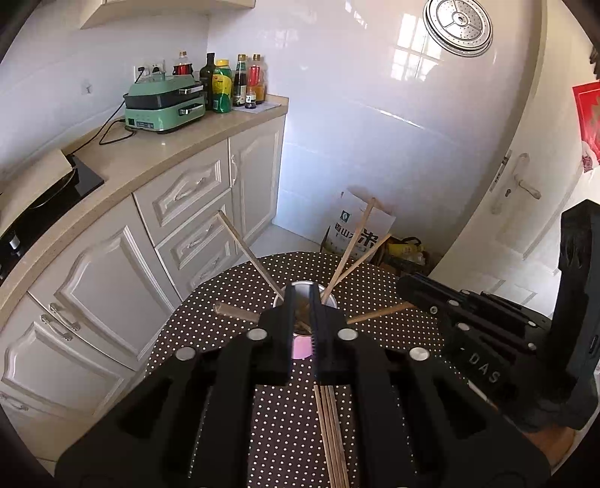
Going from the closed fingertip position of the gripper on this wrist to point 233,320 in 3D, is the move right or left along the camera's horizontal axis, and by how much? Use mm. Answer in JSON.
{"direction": "left", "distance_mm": 111}

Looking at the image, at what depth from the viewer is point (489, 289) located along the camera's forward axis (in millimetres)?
780

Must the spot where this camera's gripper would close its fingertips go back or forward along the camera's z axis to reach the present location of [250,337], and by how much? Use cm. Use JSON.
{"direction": "back", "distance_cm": 5.6}

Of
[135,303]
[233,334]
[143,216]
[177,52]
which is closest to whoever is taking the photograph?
[233,334]

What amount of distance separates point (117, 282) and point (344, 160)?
102.5 centimetres

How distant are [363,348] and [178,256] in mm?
819

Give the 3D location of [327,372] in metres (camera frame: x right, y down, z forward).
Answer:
(0.008, 0.044, 0.063)

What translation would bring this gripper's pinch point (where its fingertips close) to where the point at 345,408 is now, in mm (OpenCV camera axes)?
(65, 224, 131)

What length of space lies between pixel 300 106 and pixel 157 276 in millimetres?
926

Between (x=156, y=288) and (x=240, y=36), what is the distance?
47.09 inches

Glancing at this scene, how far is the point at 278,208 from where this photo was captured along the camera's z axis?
1.42 meters

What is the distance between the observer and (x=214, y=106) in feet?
2.67

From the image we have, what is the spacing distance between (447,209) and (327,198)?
0.62 metres

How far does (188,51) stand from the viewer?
0.82 m

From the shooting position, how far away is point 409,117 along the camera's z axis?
0.79 metres

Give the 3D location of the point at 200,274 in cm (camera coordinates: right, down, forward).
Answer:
(-43.2, 18.2, 92.3)

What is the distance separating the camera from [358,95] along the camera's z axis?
0.82m

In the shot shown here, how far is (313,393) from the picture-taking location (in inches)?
10.92

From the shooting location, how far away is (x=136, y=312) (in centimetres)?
60.6

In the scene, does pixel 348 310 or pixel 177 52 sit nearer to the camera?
pixel 348 310

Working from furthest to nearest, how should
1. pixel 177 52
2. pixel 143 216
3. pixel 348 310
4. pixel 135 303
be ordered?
1. pixel 177 52
2. pixel 135 303
3. pixel 143 216
4. pixel 348 310

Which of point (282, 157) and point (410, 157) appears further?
point (282, 157)

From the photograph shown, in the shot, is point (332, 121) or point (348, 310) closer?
point (348, 310)

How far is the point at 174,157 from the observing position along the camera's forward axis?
0.56m

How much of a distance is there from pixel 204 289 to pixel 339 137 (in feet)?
2.86

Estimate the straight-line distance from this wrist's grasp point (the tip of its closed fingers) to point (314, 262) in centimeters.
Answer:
32.9

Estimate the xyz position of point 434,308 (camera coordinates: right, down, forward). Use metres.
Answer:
(0.080, 0.046, 0.117)
